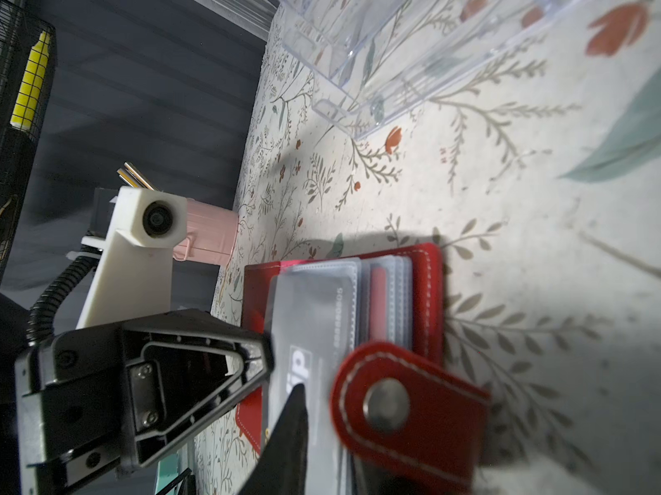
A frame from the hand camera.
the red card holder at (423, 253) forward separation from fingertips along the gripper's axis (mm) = 13
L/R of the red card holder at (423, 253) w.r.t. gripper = right
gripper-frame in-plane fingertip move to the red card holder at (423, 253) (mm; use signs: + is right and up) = (27, 47)
